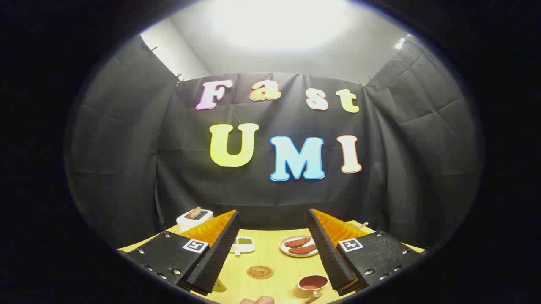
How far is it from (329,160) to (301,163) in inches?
7.47

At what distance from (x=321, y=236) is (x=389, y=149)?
1.062 m

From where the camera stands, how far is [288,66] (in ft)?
5.526

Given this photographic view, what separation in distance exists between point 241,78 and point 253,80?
0.107 meters

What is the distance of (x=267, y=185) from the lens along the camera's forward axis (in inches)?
31.33

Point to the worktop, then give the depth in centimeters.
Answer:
[271,258], 41.5 centimeters

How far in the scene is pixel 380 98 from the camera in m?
0.806

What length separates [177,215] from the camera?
71.1 cm

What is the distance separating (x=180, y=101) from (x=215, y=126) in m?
0.479

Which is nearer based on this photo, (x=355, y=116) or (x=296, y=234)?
(x=296, y=234)

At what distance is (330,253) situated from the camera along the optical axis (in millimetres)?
67

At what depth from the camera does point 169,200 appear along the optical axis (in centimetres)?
72.2

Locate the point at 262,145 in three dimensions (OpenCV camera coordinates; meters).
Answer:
(-0.075, -0.085, 0.841)

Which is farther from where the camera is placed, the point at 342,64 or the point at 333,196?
the point at 342,64

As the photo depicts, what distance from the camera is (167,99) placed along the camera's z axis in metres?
0.813

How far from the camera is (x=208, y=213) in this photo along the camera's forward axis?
1.874 ft

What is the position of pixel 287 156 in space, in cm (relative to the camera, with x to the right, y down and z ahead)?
(7.7, -0.5, 83.7)
